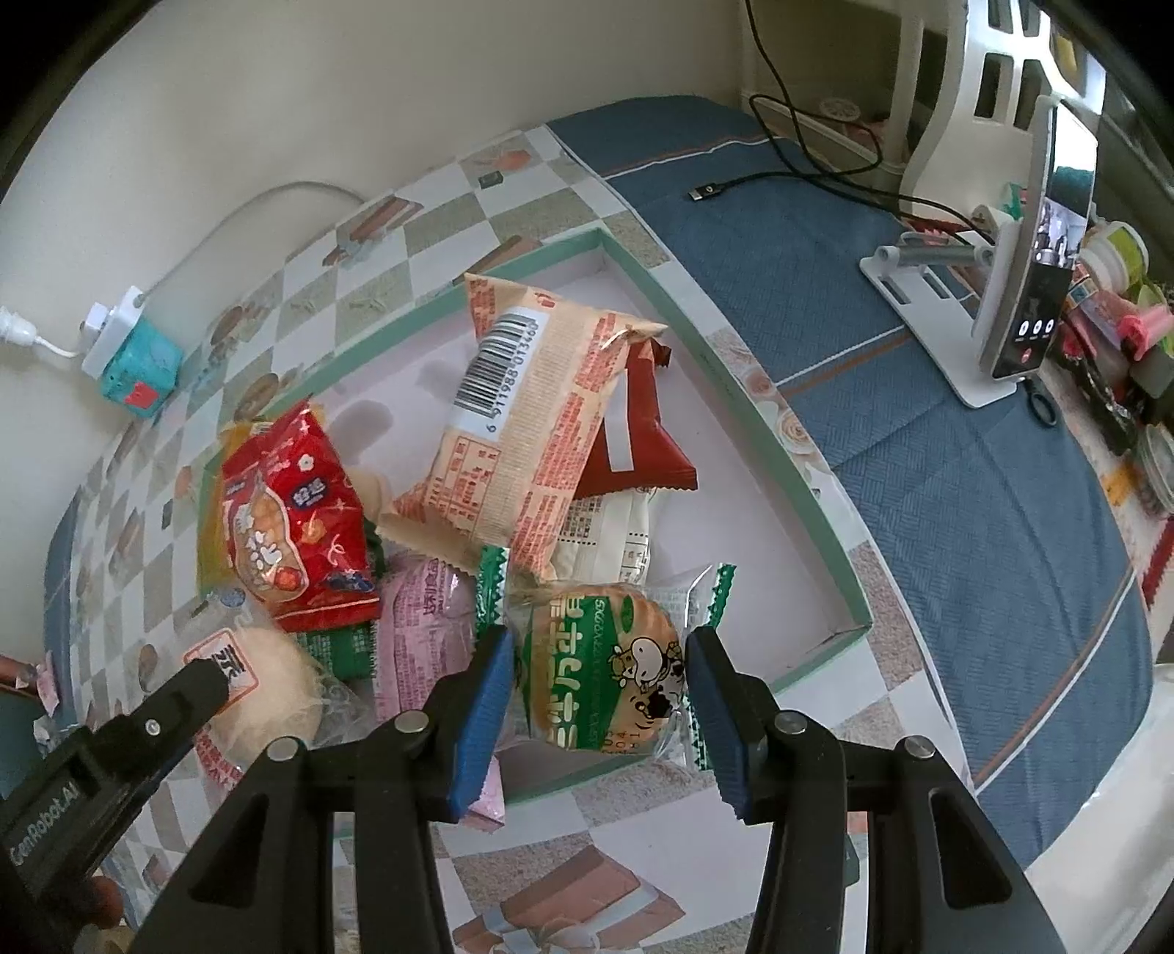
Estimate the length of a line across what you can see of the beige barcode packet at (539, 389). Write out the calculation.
Real span ≈ 7.5 cm
Opposite edges: (496, 545), (565, 299)
Span in the image = √((565 - 496)² + (545 - 299)²) = 255 px
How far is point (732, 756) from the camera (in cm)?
7.4
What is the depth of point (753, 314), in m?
0.209
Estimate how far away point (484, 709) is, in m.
0.086
